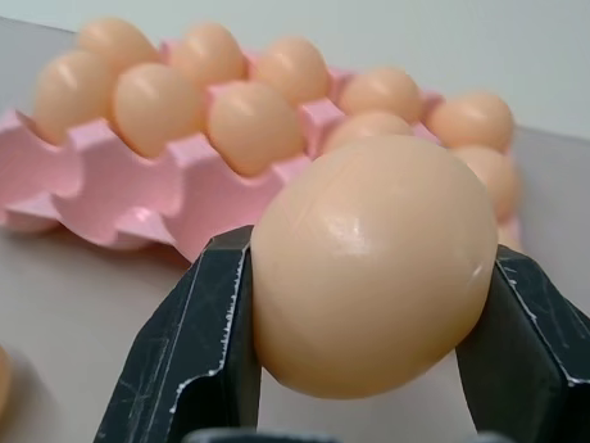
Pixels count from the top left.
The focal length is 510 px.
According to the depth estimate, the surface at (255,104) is 21.6 centimeters from the camera.
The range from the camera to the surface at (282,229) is 7.7 centimeters.
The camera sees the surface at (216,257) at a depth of 8.0 centimeters.
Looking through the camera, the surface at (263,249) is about 7.9 centimeters away.
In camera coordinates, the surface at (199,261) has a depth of 8.0 centimeters.
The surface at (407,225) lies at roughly 7.3 centimeters from the camera.
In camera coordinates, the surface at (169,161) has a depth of 21.4 centimeters.
